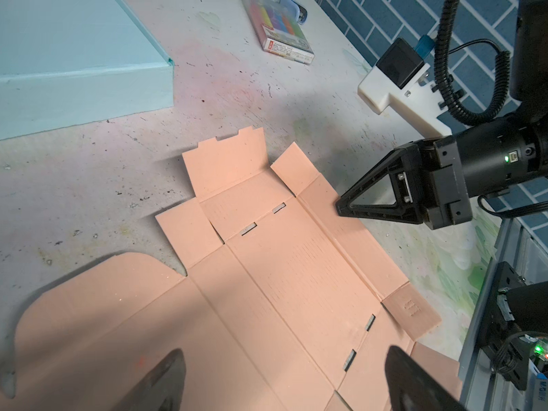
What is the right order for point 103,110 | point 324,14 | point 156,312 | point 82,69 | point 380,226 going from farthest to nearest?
1. point 324,14
2. point 380,226
3. point 103,110
4. point 82,69
5. point 156,312

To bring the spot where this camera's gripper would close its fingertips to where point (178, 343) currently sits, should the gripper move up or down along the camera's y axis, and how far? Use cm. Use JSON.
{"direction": "down", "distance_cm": 3.2}

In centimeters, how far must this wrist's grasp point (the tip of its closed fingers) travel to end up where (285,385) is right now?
10.7

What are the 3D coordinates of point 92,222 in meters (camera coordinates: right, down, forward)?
(-0.134, 0.012, 0.177)

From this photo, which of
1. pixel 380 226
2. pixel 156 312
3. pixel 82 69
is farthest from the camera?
pixel 380 226

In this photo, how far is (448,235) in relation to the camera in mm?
369

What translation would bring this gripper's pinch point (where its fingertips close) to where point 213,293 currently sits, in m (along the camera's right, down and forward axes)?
(-0.051, 0.009, 0.094)

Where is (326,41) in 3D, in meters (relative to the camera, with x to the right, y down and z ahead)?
(0.122, -0.349, 0.554)

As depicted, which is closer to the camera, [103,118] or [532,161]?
[532,161]

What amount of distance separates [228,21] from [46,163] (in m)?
0.350

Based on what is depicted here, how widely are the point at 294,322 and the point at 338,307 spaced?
2.05 inches

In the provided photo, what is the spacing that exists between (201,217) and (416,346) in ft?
0.846

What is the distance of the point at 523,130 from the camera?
0.583 ft

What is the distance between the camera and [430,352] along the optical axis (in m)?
0.224

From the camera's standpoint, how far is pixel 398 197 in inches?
8.48

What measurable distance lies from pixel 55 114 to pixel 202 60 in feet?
0.623

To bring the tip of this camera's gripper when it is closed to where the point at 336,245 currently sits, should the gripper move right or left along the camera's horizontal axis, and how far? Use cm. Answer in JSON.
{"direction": "right", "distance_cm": 6.9}

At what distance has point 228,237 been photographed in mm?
212

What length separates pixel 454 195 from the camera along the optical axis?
0.174 m

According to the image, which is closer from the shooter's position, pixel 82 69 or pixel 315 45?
pixel 82 69

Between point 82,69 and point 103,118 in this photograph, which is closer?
point 82,69

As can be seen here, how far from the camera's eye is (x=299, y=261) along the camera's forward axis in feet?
0.750

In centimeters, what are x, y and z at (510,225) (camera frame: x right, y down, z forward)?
(53.0, 4.2, 49.1)

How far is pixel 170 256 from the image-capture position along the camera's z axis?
0.607ft

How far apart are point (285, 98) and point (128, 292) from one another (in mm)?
313

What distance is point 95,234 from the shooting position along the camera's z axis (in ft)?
0.571
